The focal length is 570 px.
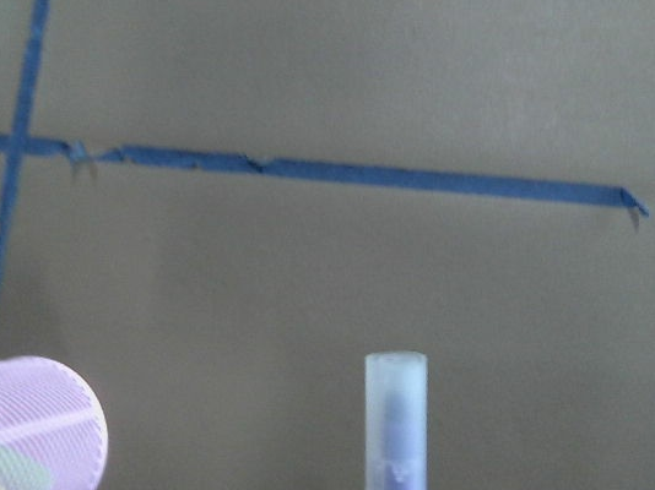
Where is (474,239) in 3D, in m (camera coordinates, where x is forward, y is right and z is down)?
(0.235, 0.061, -0.002)

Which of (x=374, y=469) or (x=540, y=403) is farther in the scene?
(x=540, y=403)

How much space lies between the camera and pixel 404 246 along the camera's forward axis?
23.8cm

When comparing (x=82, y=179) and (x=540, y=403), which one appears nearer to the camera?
(x=540, y=403)

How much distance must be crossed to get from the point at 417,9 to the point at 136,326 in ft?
0.602

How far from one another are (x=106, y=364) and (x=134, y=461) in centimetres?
4.4

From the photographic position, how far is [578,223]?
0.232 meters

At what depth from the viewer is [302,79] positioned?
0.248 metres

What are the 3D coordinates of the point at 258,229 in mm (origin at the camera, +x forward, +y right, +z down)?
(244, -30, -7)

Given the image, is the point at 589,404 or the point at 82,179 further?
the point at 82,179

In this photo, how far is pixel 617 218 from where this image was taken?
9.10 inches

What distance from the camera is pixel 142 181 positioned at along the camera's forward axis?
0.250 meters

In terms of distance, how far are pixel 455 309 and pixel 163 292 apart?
0.411ft

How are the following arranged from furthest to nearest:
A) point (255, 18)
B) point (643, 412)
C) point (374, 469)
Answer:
point (255, 18)
point (643, 412)
point (374, 469)

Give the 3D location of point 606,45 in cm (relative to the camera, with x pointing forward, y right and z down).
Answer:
(23.8, 11.8, -8.4)

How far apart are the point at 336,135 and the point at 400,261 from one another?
0.199 ft

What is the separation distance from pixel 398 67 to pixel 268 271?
4.08 inches

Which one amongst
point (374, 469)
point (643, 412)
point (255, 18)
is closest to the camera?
point (374, 469)

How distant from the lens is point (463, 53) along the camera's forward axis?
0.797ft

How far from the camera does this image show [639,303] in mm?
228

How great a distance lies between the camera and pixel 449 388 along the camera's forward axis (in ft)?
0.760

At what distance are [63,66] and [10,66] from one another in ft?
0.080

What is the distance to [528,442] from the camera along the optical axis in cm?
22.8
